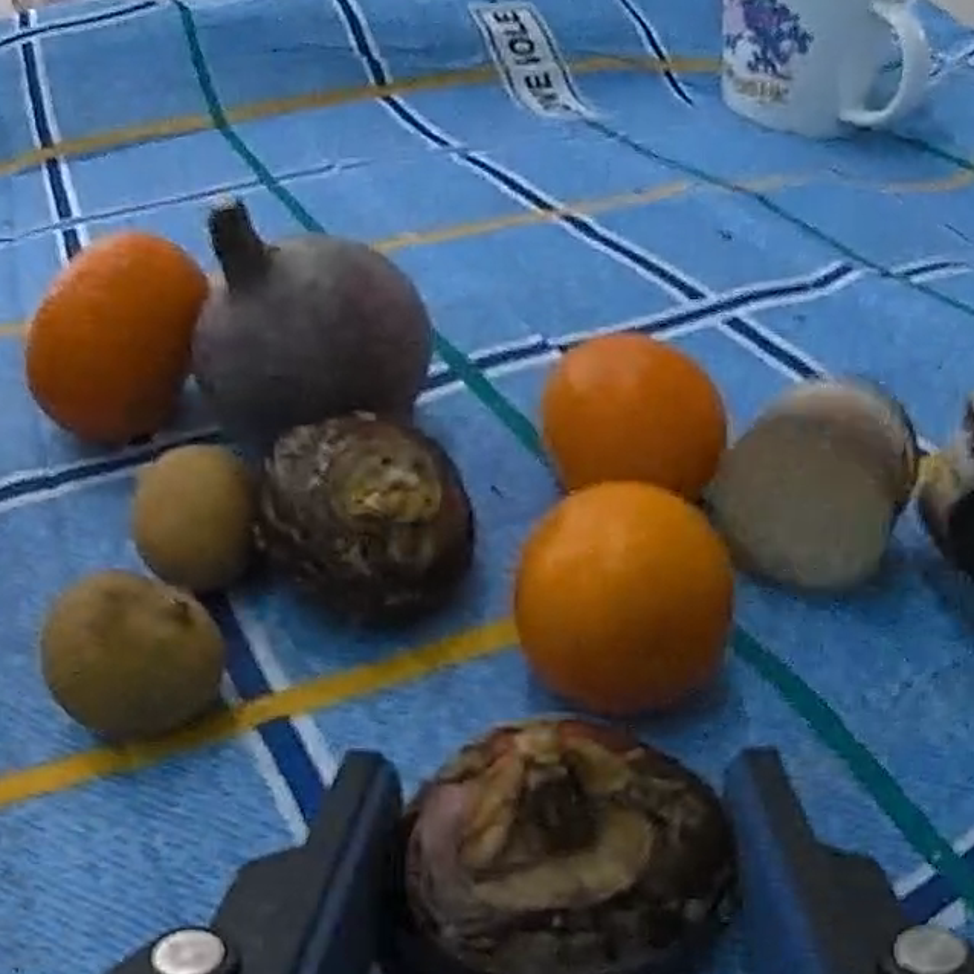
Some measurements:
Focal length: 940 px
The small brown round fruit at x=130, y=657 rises 2.1 cm from the tabletop.
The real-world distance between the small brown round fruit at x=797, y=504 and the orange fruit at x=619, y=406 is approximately 3.8 cm.
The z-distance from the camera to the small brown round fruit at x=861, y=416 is 15.5 cm.
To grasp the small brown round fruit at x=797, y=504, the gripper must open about 3.3 cm.
